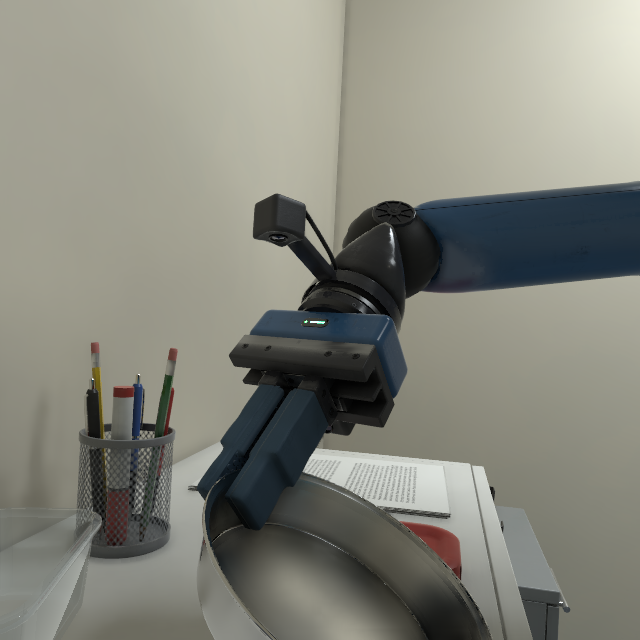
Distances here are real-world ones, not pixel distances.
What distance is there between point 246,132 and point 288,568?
838 mm

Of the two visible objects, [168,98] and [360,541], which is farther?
[168,98]

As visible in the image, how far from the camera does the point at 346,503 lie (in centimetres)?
33.5

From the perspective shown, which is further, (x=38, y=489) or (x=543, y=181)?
(x=543, y=181)

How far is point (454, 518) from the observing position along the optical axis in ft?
1.992

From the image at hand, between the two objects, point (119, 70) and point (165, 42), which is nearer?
point (119, 70)

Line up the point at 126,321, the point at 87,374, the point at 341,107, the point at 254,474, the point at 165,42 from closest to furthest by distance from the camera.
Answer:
the point at 254,474, the point at 87,374, the point at 126,321, the point at 165,42, the point at 341,107

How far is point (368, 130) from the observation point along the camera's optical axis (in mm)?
1760

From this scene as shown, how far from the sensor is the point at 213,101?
845 millimetres

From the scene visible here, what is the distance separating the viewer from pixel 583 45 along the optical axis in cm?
162.9

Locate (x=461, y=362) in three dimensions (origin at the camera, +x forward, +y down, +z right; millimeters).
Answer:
(1690, 127, 424)

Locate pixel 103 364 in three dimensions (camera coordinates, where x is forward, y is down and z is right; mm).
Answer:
(603, 48, -231)

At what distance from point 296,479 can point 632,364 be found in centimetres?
156.5

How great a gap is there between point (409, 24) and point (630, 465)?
1457 millimetres

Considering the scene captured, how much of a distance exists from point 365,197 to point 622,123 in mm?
756

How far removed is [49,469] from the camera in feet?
1.729

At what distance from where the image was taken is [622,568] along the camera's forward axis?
158.7 cm

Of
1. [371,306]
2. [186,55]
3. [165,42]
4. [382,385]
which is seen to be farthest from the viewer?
[186,55]

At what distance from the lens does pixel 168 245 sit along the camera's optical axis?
0.730 m

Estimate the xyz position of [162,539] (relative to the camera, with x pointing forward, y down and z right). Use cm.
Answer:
(49.2, 19.1, -13.7)

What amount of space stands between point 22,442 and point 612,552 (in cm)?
164.2

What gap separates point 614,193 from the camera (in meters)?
0.423

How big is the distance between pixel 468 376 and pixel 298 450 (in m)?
1.456
